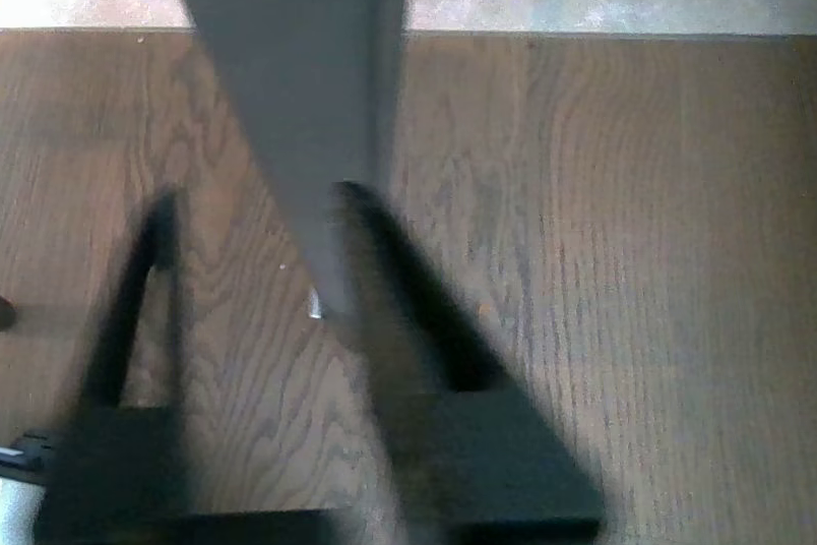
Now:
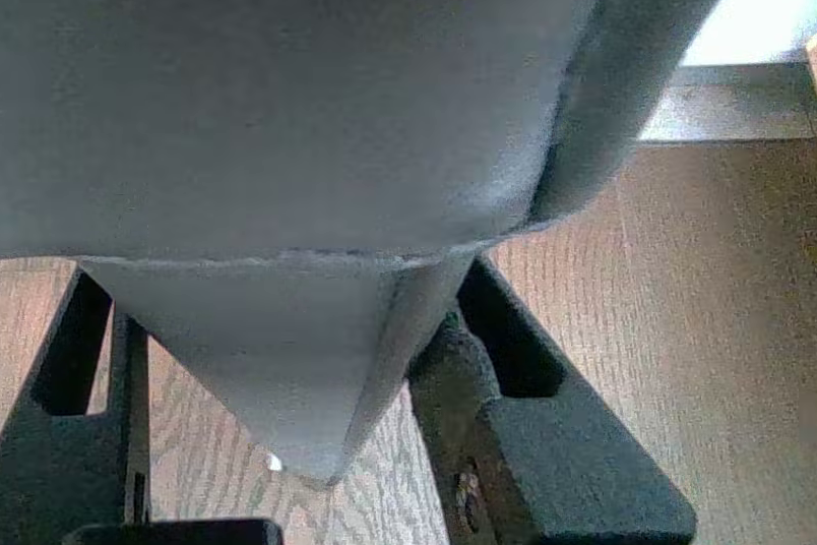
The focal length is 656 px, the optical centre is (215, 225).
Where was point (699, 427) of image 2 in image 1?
[730, 313]
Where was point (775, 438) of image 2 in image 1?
[806, 328]
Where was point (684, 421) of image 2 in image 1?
[716, 307]
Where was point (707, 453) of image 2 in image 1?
[734, 338]
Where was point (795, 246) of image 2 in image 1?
out of view
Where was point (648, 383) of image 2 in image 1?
[685, 270]
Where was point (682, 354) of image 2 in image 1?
[724, 245]
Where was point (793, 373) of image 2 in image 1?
out of view
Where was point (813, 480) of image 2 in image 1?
out of view
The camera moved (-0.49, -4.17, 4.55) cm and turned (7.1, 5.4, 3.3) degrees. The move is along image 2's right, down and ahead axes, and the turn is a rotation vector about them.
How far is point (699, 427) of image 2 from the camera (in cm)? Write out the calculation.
In image 1: (730, 313)
Lens distortion: too large to triangulate
Depth: about 49.3 cm
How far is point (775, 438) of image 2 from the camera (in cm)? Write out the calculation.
In image 1: (806, 328)
Lens distortion: too large to triangulate
Depth: about 48.3 cm
